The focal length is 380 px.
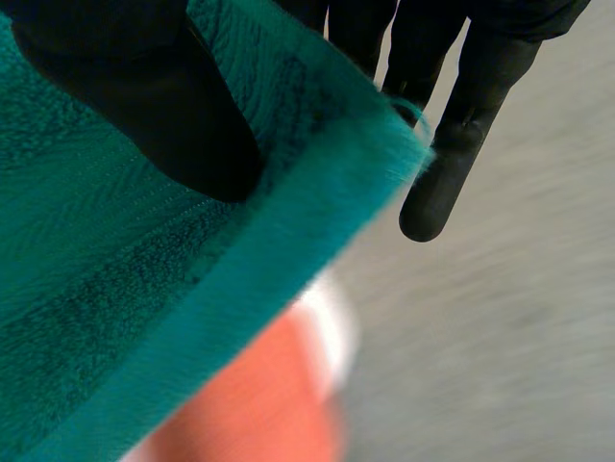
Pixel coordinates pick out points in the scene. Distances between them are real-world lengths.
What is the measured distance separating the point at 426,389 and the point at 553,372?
0.19 m

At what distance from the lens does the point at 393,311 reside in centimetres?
62.3

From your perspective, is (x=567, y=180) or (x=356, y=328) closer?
(x=567, y=180)

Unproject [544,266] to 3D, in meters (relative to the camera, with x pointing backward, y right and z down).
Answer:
(-0.522, 0.334, 0.053)

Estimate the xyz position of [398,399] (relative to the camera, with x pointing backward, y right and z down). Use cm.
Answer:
(-66.5, 16.6, 30.3)

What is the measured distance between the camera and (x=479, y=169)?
1.692 feet

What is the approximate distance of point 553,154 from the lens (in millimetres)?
480

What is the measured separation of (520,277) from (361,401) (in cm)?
35.6

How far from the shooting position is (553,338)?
54.2 centimetres

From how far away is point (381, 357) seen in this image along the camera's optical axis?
0.65 metres

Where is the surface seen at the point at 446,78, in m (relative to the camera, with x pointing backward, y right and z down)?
(-0.492, 0.186, -0.195)

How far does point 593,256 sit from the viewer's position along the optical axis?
497mm

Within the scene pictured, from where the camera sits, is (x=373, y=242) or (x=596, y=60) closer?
(x=596, y=60)

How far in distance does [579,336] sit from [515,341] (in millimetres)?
82

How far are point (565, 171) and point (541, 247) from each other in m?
0.11

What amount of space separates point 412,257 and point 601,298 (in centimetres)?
25.1

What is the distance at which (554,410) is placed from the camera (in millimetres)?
566

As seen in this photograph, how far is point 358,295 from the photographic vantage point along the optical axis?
0.64m

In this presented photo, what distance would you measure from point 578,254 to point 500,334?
6.23 inches

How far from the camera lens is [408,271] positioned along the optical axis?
594mm
